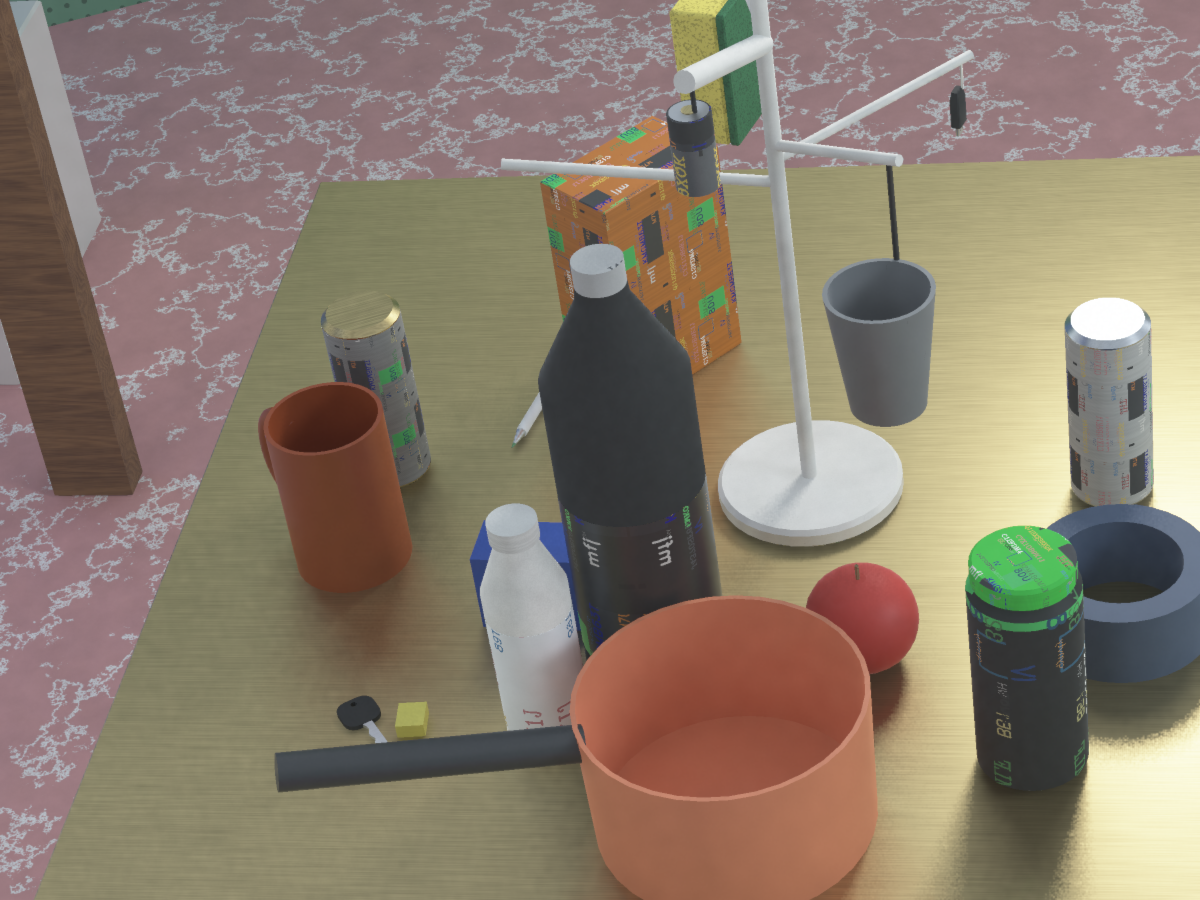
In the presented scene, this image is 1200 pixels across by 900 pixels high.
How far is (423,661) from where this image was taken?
1.850 meters

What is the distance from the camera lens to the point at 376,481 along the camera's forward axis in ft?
6.154

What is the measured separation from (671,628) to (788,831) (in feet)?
0.547

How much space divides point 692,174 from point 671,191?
11.55 inches

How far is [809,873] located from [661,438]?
0.842 ft

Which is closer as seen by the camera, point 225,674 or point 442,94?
point 225,674

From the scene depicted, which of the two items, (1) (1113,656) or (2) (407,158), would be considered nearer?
(1) (1113,656)

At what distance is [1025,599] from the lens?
159.9 cm

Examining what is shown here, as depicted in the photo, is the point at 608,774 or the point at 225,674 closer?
the point at 608,774

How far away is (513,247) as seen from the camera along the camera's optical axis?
221.4 cm

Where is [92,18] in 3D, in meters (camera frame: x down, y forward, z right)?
(-0.669, 4.551, -0.787)

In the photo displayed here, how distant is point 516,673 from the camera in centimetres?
172.4

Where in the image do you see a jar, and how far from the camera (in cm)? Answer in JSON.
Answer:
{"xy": [1027, 658], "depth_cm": 162.1}

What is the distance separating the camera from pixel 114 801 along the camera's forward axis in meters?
1.784

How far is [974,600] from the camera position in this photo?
1.623 meters

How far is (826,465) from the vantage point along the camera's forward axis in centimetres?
193.2

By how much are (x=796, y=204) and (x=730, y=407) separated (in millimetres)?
253

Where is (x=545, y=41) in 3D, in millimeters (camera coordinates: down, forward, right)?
(-600, 4311, -80)
